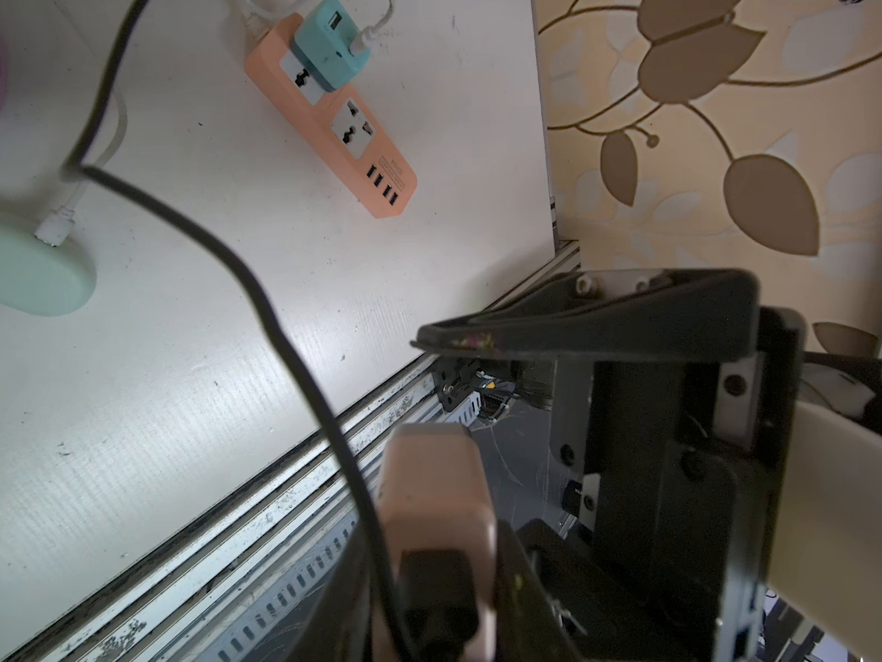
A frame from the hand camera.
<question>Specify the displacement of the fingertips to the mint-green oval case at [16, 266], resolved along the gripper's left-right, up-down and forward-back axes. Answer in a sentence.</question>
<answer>I'd say 0.221 m to the left, 0.028 m up and 0.126 m forward.</answer>
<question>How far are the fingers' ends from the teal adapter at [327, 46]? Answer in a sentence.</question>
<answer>It's 0.287 m.</answer>
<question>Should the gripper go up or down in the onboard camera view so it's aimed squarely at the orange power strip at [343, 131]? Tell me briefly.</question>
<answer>Up, in the image.</answer>
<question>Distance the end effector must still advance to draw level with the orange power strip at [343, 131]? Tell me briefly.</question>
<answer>0.281 m more.</answer>
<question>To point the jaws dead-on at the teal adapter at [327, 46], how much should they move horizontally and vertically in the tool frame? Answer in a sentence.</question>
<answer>To center the teal adapter at [327, 46] on the tool axis, the gripper moves 0.072 m to the left and 0.136 m up.</answer>
